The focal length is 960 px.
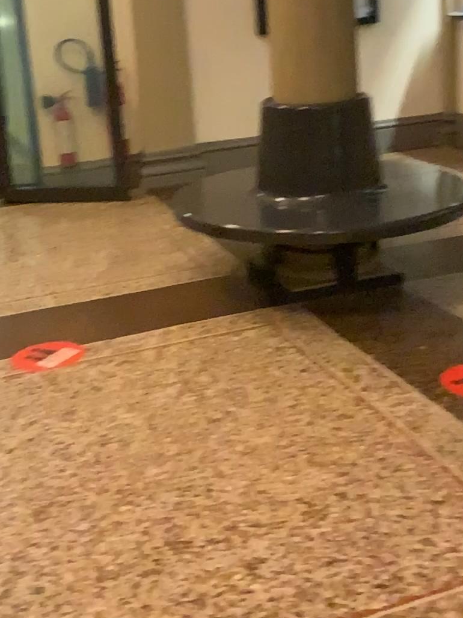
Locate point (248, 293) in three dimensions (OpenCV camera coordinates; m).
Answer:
(0.07, -0.07, 4.33)

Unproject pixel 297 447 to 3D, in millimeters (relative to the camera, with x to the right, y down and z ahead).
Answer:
(203, 422, 3024)

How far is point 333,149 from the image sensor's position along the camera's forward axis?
163 inches

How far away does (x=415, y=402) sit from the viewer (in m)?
3.26

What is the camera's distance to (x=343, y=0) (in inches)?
159

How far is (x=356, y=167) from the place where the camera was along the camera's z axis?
4.19 meters

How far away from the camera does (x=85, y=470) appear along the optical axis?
297cm

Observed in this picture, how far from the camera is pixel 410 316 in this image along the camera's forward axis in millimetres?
3987

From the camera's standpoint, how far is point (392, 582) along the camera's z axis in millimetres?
2381

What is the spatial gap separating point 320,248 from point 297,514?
171 centimetres

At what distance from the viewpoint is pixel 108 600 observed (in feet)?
7.79

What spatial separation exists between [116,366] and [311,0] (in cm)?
173

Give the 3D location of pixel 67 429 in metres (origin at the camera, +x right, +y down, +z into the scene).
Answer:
(-0.54, 0.40, 3.23)

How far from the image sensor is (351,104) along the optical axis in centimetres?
417
